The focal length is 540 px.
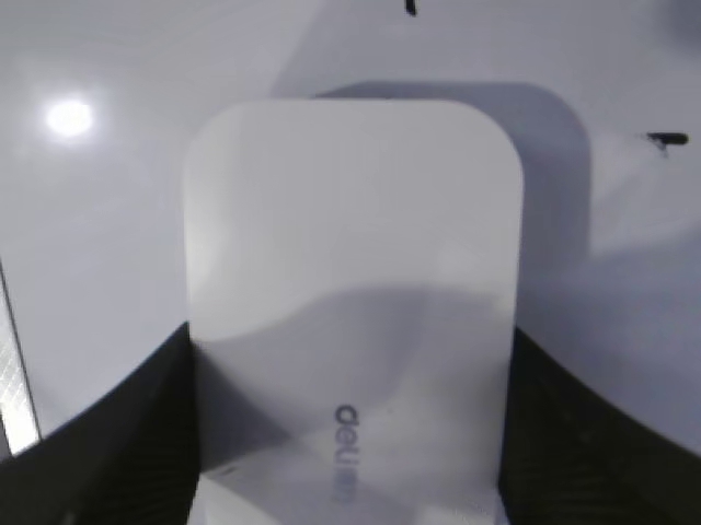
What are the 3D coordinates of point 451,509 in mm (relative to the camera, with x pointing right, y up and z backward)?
(19, -53, -107)

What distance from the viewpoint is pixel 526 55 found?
0.119 metres

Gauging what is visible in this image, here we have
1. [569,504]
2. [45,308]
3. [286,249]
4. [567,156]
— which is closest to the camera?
[569,504]

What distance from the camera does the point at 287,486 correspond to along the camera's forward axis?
107 mm

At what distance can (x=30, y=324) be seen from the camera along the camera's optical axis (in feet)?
0.509

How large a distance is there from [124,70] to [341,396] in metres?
0.094

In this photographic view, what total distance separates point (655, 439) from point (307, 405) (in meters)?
0.059

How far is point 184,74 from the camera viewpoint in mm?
130

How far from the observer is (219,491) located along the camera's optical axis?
0.108m

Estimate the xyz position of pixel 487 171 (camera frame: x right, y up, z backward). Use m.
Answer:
(0.024, 0.013, -0.097)

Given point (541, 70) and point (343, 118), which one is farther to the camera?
point (541, 70)

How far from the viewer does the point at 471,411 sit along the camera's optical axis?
0.340ft

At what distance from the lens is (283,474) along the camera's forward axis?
0.349ft

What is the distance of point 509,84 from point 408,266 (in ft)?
0.169

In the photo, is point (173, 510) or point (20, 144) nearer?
point (173, 510)

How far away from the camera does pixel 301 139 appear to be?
0.097m

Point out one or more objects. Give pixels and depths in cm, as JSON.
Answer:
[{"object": "white eraser", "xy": [351, 296], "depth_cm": 10.1}]

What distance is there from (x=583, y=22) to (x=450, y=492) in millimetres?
101
